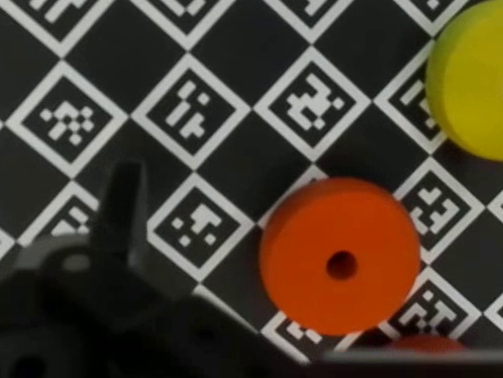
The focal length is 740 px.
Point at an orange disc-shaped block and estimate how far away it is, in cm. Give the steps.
Position in the image: (340, 238)
Opposite edges: (304, 325), (374, 185)
Apparent span = sqrt((374 - 304)**2 + (325 - 185)**2) = 157 px
True span ~ 3.7 cm
Depth = focal length * true span / apparent span = 740 * 3.7 / 157 = 17.4 cm
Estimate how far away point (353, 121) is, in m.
0.173
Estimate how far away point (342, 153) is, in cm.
17.4
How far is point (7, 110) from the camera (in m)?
0.167
